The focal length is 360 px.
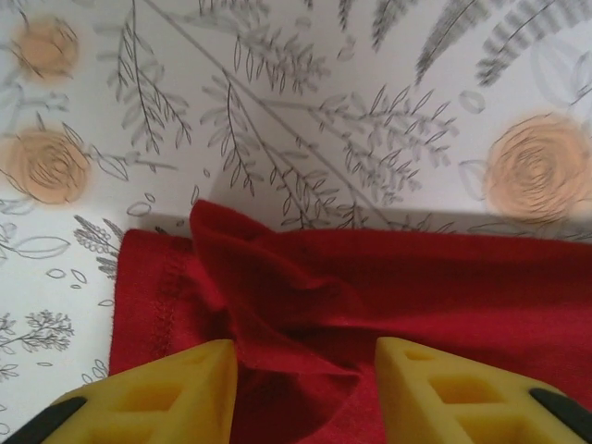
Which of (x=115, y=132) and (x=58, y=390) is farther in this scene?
(x=58, y=390)

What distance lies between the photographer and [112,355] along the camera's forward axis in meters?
0.13

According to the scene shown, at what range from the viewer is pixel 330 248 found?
0.419 feet

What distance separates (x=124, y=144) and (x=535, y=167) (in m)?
0.15

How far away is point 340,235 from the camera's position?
5.05 inches

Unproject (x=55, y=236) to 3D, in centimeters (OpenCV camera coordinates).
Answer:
(-9.0, 0.5, 13.3)

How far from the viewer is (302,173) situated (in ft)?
0.42

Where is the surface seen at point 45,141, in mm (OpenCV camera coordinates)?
(-89, -28, 125)

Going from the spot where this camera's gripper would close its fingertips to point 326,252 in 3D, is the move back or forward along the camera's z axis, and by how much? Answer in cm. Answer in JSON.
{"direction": "forward", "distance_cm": 3.4}

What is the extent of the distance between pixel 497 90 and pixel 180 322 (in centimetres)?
13.7

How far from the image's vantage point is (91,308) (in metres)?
0.14

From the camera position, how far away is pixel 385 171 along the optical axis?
128 millimetres

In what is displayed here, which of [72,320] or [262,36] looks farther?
[72,320]

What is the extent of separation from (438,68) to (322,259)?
7.6 centimetres

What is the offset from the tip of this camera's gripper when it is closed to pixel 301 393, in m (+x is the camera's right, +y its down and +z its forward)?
(-0.001, 0.029, 0.040)

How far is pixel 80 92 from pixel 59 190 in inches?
1.40

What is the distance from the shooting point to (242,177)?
12.8 cm

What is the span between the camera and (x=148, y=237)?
129mm

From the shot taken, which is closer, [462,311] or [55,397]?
[462,311]

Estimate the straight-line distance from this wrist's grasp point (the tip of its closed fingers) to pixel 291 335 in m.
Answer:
0.04

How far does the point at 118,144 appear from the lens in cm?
12.5

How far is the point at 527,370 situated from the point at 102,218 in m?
0.17

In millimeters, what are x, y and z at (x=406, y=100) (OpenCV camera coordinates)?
(37, -42, 122)

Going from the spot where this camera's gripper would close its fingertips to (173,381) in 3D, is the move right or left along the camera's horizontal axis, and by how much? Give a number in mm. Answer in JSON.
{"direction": "left", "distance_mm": 27}

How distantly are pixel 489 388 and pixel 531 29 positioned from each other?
0.12 meters
